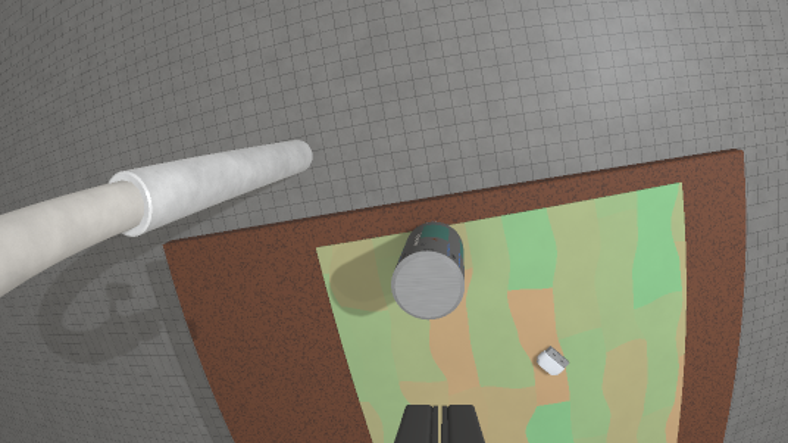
**How far to the left or right of where the gripper is pointing is point (482,305)? Measure in centimetres.**
right 5.1

**Looking at the image, does point (349,283) sit to the right of the end effector?**
No.

**Could you tell me how far to the left or right the can at (430,273) is from the fingers? Measure in centimetres.**
left 0.9

**What forward advance puts the fingertips level with point (438,262)? Measure in centimetres. Just the number.**
27.8

**Report the depth value at the can at (430,273). Measure in centimetres. Just the number.**
39.3

**How much do the fingers need to go left or right to get in line with point (438,262)? Measure in centimetres.**
left 0.1

